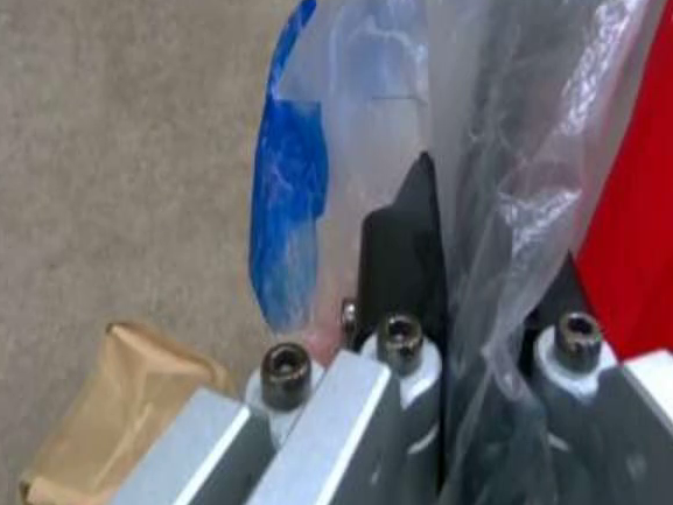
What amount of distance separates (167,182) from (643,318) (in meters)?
0.530

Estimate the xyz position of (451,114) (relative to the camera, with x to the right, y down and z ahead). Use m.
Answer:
(0.024, -0.021, 0.113)

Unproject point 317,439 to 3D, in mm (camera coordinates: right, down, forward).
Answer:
(-2, 17, 74)

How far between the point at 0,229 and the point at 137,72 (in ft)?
0.564

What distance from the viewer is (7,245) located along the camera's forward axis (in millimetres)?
517

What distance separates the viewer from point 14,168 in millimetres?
540

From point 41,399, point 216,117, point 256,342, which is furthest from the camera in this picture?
point 216,117

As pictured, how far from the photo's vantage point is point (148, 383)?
0.444 meters

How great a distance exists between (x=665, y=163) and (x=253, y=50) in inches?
24.18

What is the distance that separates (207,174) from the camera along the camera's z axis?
0.591 metres

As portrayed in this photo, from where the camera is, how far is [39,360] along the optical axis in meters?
0.495

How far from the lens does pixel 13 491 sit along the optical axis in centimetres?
46.2

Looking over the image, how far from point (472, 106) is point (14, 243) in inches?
20.03

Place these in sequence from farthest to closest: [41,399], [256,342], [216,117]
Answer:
[216,117] > [256,342] > [41,399]

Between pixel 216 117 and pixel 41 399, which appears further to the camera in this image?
pixel 216 117

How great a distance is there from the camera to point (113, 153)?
0.571m

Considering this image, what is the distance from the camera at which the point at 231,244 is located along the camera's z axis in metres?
0.574

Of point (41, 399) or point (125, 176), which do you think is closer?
point (41, 399)

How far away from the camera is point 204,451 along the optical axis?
0.248ft

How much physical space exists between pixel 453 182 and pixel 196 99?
1.783 feet

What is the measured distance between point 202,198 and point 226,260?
2.17 inches

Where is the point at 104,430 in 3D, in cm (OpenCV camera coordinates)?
(-16.1, 9.3, 42.7)
